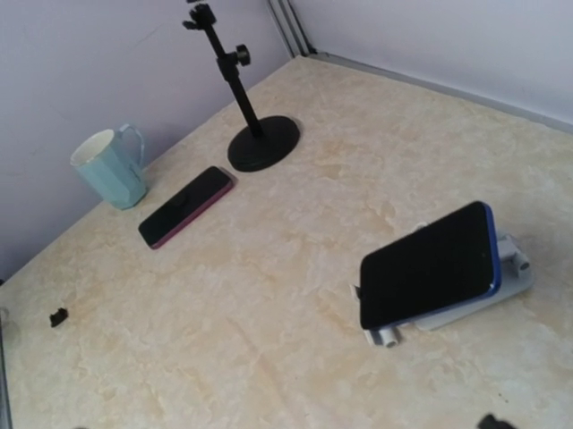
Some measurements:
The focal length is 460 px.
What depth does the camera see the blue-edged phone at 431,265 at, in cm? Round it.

34 cm from the camera.

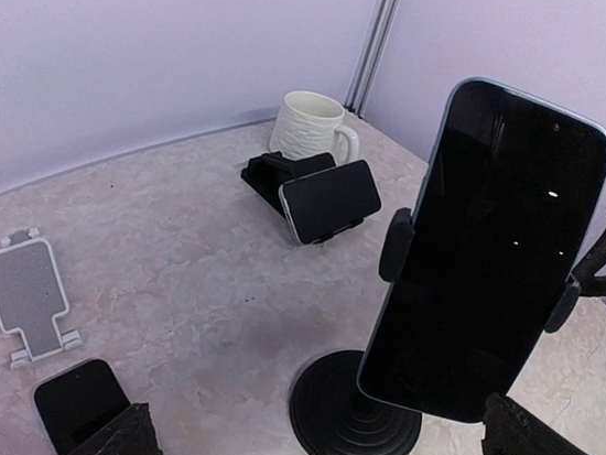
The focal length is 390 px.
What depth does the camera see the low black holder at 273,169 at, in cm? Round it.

50 cm from the camera.

